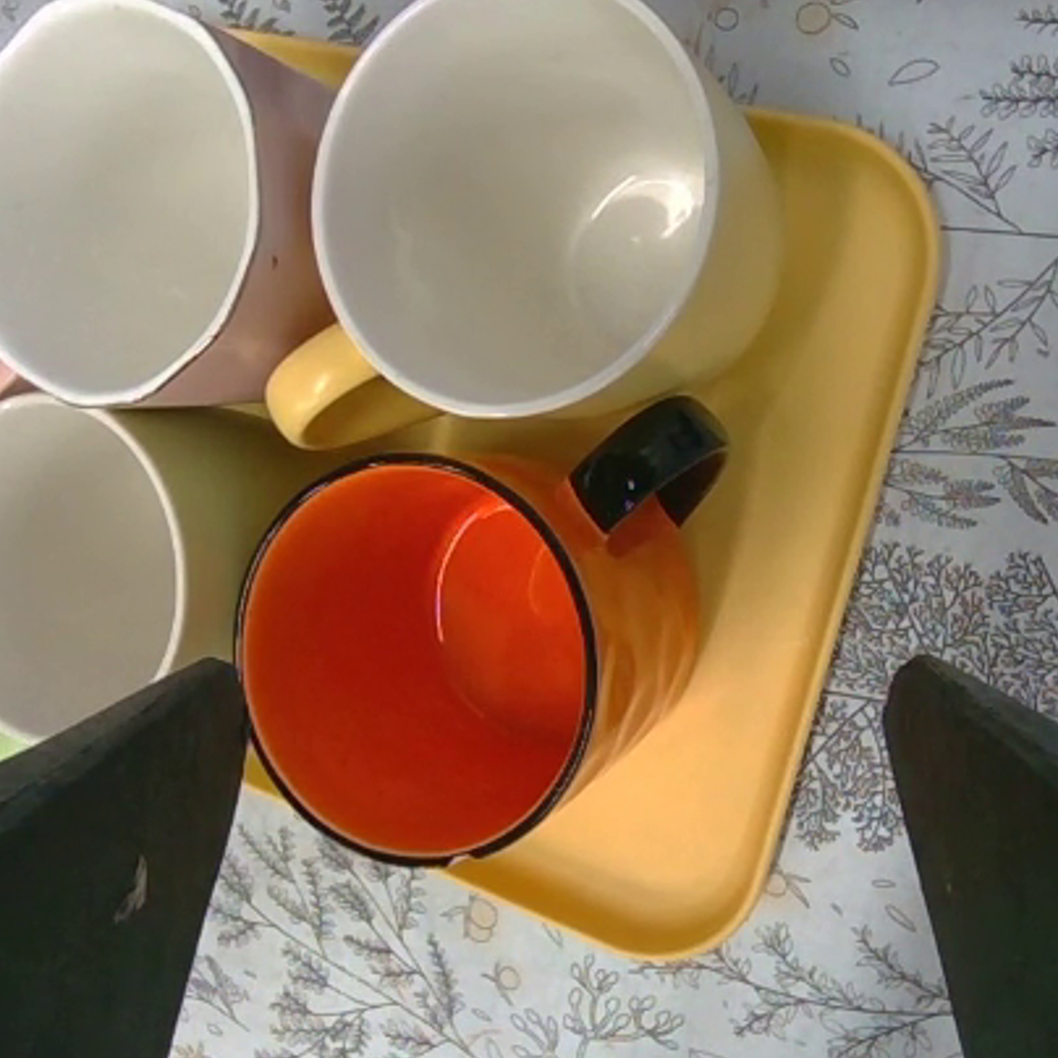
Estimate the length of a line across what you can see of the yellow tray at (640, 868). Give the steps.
Physical size ≈ 21.9 cm
Opposite edges: (584, 932), (893, 156)
Size in the image = √((893 - 584)² + (932 - 156)²) = 835 px
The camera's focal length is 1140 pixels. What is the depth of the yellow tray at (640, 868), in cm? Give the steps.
Depth = focal length × physical size / size in the image = 1140 × 21.9 / 835 = 29.9 cm
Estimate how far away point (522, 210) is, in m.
0.276
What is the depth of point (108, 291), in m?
0.248
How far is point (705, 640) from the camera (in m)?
0.301
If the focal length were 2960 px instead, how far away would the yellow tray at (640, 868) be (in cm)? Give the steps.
Depth = focal length × physical size / size in the image = 2960 × 21.9 / 835 = 77.6 cm
